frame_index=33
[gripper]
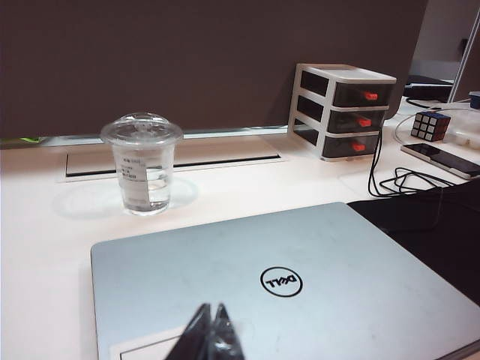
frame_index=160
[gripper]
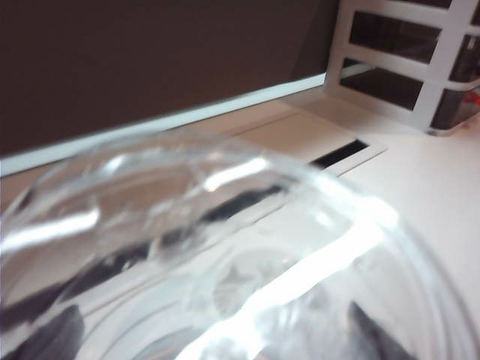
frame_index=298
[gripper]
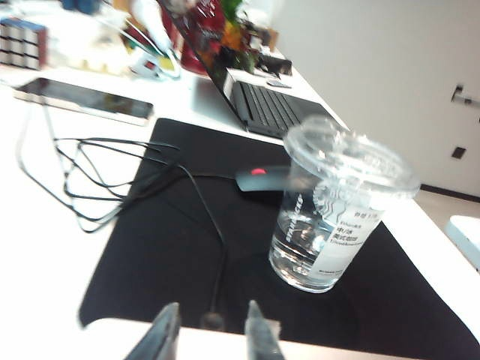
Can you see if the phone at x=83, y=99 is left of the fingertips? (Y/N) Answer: Y
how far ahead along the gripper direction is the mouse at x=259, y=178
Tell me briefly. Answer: About 256 mm along the axis.
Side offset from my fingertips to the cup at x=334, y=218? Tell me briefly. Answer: Roughly 65 mm to the right.
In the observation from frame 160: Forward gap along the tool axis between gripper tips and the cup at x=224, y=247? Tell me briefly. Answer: 103 mm or so.
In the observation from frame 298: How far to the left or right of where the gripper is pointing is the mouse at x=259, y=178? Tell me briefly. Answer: Estimate: 20 mm to the right.
